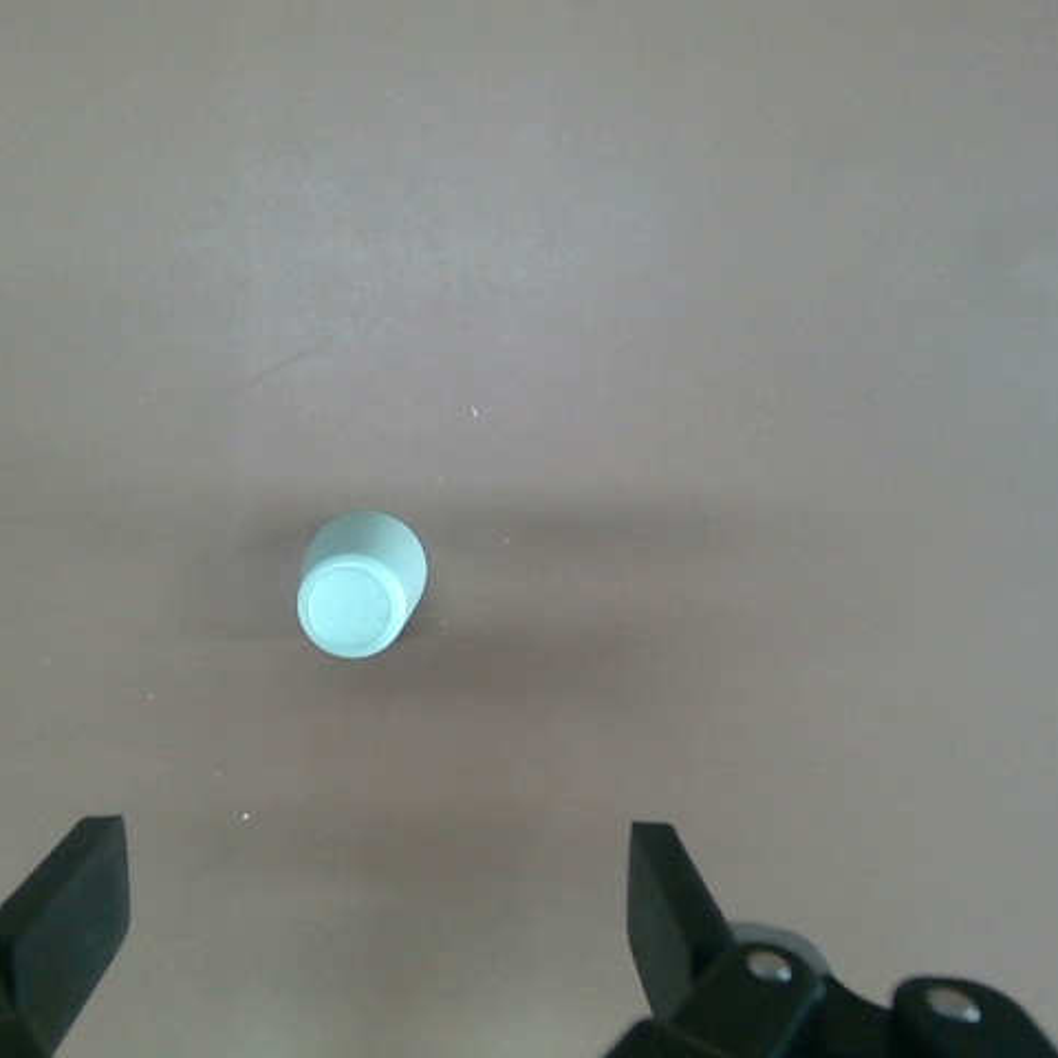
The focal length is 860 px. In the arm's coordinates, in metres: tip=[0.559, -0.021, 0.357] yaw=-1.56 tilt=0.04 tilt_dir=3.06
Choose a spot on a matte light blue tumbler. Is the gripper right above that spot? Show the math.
Matte light blue tumbler: pixel (362, 567)
Spot straight below the gripper: (422, 541)
Offset right in the picture ≈ -0.029 m
Offset up in the picture ≈ 0.000 m
Picture right, in the arm's axes = (cos(yaw), sin(yaw)) = (cos(-1.56), sin(-1.56)) = (0.011, -1.000)
Picture up, in the arm's axes = (-sin(yaw), cos(yaw)) = (1.000, 0.011)
Move = offset right · picture right + offset up · picture up = -0.029 · (0.011, -1.000) + 0.000 · (1.000, 0.011) = (0.000, 0.029) m
Goal = tip + move = (0.559, -0.021) + (0.000, 0.029) = (0.559, 0.008) m
Distance to move = √(0.000² + 0.029²) = 0.029 m
Lined up (within 0.02 m)? 0.029 ≥ 0.02, so no
